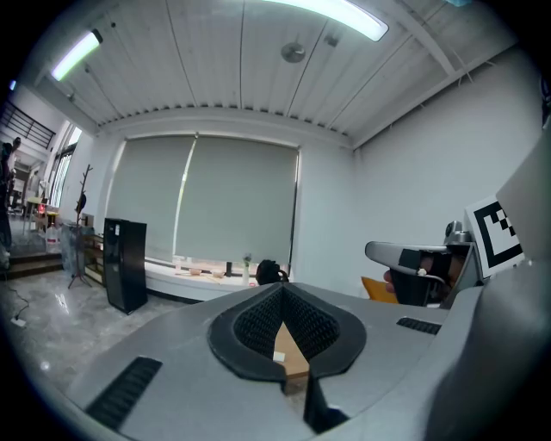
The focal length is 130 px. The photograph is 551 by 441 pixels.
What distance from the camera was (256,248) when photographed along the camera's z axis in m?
1.80

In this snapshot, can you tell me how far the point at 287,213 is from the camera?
191.6 centimetres

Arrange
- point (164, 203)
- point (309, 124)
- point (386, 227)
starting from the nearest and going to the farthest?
1. point (386, 227)
2. point (164, 203)
3. point (309, 124)

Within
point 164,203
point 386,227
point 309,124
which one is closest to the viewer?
point 386,227

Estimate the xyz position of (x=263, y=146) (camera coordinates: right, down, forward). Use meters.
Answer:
(-0.250, -1.147, 1.899)

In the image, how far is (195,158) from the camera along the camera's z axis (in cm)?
167.9

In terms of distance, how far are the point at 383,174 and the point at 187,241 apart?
9.632 feet

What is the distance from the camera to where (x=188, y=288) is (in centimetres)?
138.1

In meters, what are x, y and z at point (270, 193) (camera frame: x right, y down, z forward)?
(-0.117, -0.377, 1.881)

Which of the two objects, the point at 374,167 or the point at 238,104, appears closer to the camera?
the point at 238,104

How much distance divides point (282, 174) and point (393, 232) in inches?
68.33

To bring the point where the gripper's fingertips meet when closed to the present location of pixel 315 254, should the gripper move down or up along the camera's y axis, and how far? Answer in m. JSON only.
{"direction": "down", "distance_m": 0.447}

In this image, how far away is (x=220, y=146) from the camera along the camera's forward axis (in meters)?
1.77

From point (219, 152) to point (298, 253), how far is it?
188.9 centimetres

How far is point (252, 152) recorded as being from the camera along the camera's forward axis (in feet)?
6.11

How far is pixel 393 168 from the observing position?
1323 mm

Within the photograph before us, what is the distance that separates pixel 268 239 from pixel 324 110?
6.800 ft

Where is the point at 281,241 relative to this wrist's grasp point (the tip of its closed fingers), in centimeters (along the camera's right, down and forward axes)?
(3.9, 27.9, 176.5)

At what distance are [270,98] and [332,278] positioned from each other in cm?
273.8

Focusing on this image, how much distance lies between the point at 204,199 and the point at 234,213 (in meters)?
0.48

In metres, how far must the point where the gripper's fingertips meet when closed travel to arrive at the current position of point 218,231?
1.81

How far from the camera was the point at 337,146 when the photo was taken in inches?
77.59

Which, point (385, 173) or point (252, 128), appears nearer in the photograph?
point (385, 173)

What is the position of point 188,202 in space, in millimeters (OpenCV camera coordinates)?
(-1286, -231, 1638)

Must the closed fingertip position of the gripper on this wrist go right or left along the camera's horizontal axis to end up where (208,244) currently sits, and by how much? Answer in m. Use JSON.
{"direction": "left", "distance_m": 0.985}

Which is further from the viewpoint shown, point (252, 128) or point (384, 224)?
point (252, 128)

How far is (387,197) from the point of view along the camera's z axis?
1.42 m
